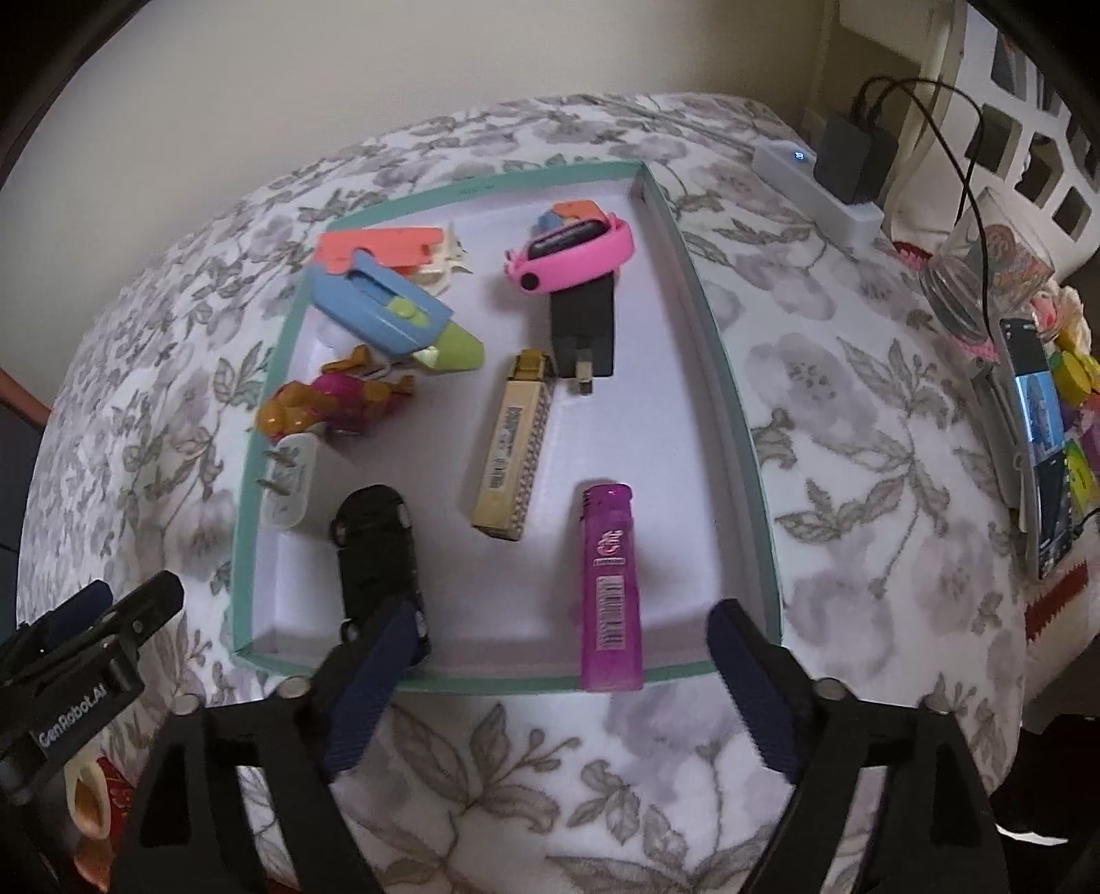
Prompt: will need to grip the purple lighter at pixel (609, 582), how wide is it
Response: 2 cm

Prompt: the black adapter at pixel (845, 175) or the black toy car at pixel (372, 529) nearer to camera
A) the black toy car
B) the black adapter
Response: A

